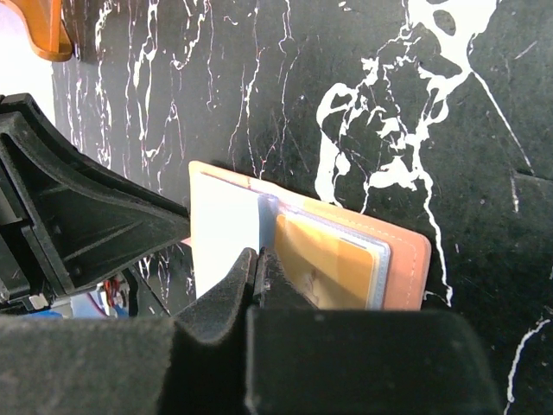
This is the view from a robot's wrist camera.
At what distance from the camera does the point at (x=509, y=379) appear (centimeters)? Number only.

11.1

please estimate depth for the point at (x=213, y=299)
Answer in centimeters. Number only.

9.0

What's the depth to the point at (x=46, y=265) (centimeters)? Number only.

19.5

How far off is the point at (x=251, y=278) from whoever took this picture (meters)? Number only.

0.108

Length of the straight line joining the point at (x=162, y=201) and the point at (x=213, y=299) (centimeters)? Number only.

15.9

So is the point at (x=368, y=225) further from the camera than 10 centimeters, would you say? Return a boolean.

true

